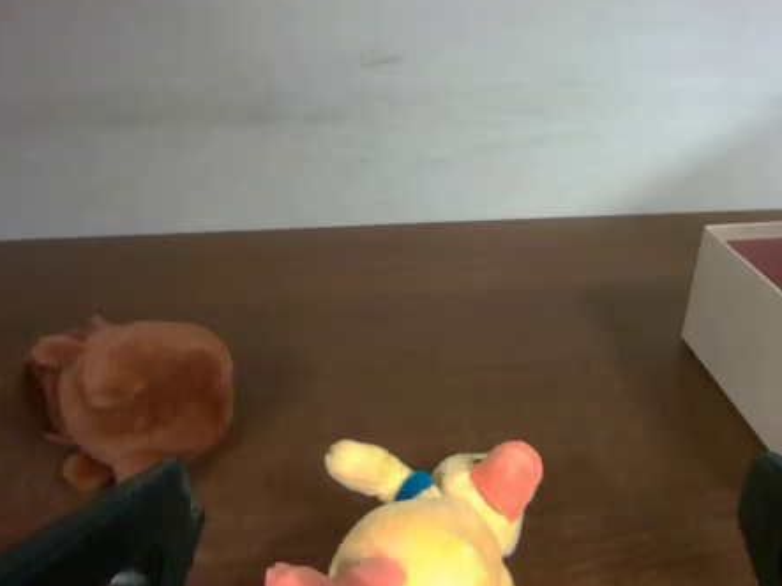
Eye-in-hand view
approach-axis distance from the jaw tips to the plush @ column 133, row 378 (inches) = 7
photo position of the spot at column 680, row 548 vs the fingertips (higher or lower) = lower
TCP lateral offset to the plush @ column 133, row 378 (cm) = left: 17
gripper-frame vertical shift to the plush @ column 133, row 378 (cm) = down: 10
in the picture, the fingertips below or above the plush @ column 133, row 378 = below
